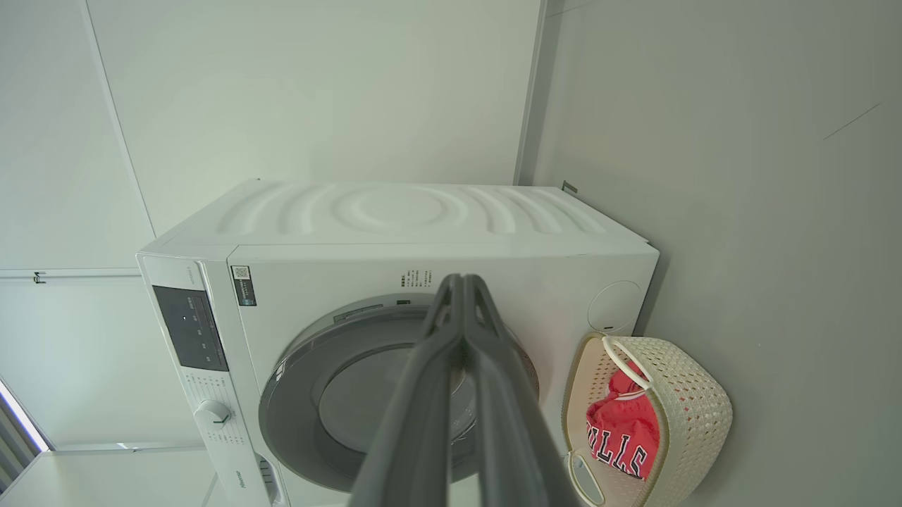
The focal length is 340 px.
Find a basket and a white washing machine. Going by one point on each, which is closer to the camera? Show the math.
Basket: at (687, 396), depth ≈ 43.4 cm
White washing machine: at (292, 277), depth ≈ 51.1 cm
Depths: 43.4 < 51.1
Closer: basket
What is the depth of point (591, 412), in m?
0.616
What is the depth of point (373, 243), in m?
0.555
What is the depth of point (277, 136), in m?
0.985
